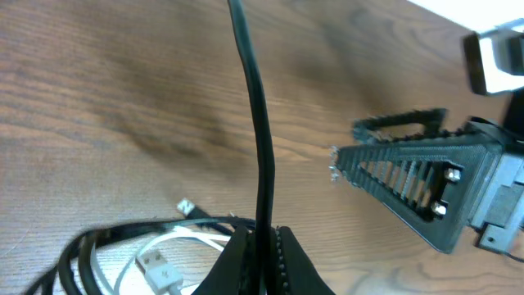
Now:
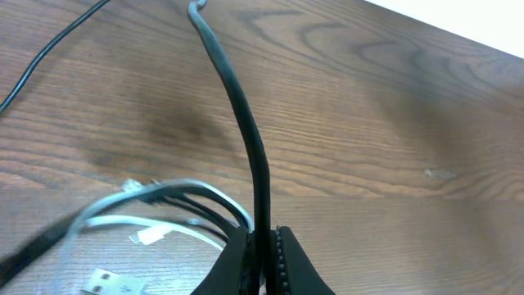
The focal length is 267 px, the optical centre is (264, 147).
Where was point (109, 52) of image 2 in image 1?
out of view
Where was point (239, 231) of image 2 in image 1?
on the gripper
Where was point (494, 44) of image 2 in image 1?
[441, 11]
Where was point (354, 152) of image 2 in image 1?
[280, 111]
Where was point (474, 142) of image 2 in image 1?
[414, 109]
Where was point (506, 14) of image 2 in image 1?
out of view
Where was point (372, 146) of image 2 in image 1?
[301, 106]
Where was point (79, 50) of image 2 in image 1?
out of view
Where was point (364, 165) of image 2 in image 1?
[291, 125]
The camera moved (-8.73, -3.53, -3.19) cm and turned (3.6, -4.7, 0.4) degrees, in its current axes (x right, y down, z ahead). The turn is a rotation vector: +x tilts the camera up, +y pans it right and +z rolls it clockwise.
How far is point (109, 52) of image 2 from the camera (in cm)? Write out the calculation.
Same point in image 1: out of view, so can't triangulate
Estimated depth: about 30.7 cm
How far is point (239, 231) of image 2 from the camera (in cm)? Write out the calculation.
Same point in image 1: it moves with the camera, so can't triangulate
Estimated depth: about 8.6 cm
